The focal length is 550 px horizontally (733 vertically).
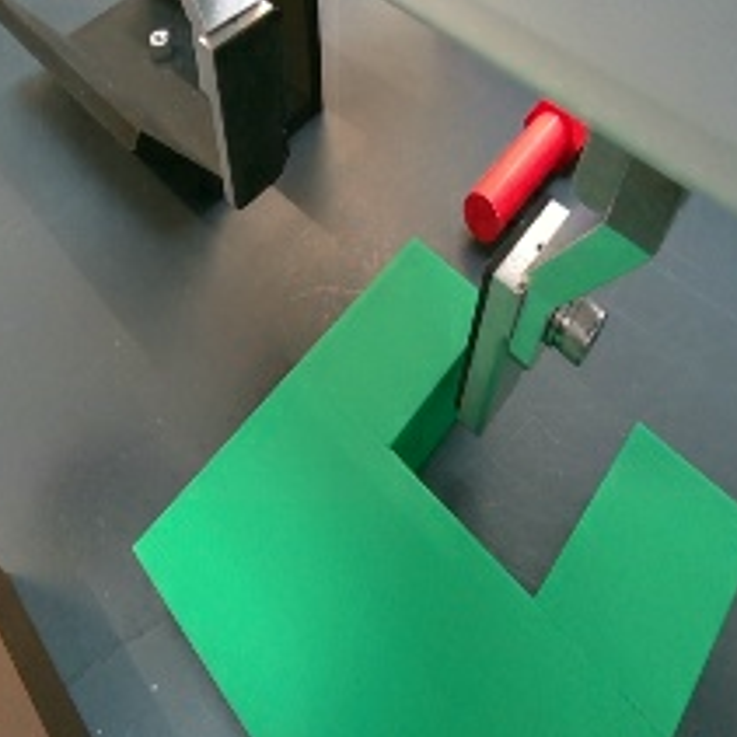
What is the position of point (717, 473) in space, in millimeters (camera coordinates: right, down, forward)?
(100, 23, 162)

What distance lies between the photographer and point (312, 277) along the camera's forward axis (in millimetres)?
195

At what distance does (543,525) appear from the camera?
15.4cm

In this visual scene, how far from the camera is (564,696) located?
0.351ft

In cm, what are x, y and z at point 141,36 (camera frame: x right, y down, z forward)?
(-10.8, -11.9, 25.4)

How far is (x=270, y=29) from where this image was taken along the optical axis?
0.155 meters

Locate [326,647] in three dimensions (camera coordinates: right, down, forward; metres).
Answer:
(-0.009, 0.043, 0.110)

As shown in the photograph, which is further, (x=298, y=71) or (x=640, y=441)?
(x=298, y=71)

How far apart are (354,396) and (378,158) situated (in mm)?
111

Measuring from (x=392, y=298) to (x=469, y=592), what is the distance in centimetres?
6.3

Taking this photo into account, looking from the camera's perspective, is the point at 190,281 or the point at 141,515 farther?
the point at 190,281

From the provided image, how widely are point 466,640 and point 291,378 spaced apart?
6.3 centimetres

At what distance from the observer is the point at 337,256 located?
20.0 cm

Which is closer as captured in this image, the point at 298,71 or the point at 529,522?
the point at 529,522

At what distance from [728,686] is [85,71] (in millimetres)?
251

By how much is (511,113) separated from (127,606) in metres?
0.204

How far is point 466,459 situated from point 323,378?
0.050 meters

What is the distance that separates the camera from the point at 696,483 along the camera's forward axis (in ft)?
0.420

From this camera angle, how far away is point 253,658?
10.9 cm

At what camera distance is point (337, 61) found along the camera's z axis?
255 mm

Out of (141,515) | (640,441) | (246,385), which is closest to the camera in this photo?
(640,441)

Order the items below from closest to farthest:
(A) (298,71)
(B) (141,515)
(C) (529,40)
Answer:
(C) (529,40) → (B) (141,515) → (A) (298,71)

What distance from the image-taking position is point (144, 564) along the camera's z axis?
0.384ft
